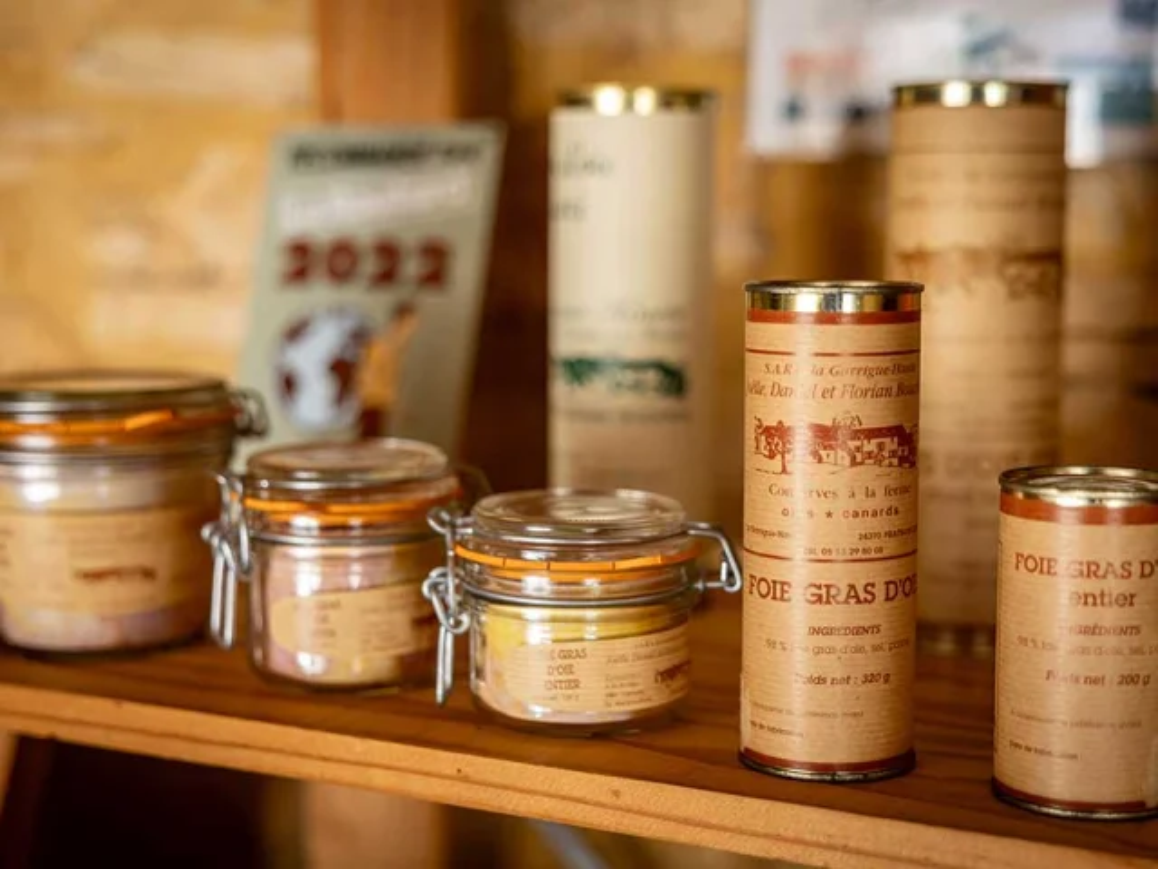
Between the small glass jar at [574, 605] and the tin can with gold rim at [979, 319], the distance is 188 mm.
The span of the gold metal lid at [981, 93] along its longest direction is 60 mm.
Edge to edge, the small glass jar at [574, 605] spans 96 mm.
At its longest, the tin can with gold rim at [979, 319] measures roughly 197 mm.
